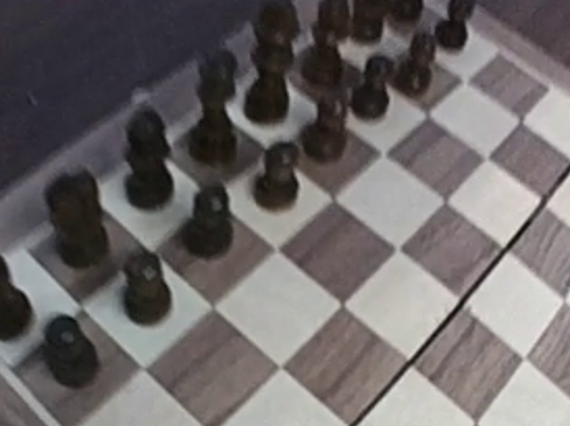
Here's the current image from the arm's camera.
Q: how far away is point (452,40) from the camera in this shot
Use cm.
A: Around 30.2 cm.
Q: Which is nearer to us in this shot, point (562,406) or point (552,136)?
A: Point (562,406).
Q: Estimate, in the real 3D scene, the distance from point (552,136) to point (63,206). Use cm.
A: Around 20.1 cm.
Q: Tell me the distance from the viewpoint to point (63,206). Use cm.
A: Around 19.9 cm.
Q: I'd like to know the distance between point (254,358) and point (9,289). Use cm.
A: Around 7.8 cm.
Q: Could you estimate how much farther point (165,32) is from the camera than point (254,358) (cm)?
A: Around 11.2 cm.
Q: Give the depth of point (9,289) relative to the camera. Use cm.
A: Around 19.1 cm.
